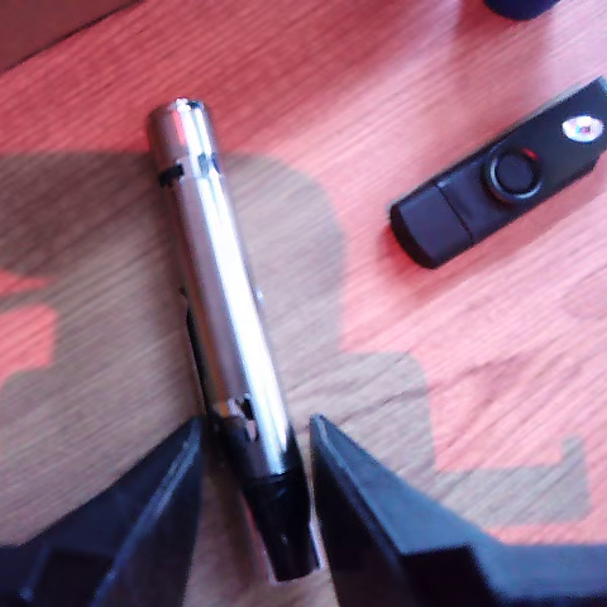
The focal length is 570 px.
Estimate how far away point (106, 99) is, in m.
0.147
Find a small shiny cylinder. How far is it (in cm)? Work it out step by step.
Pixel: (237, 373)
Edge pixels: (166, 105), (293, 578)
Apparent size = sqrt((293 - 166)^2 + (578 - 105)^2) = 490 px
Actual size: about 10.9 cm
Depth = focal length * actual size / apparent size = 570 * 10.9 / 490 = 12.7 cm
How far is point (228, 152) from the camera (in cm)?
14.8
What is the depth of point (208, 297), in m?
0.129
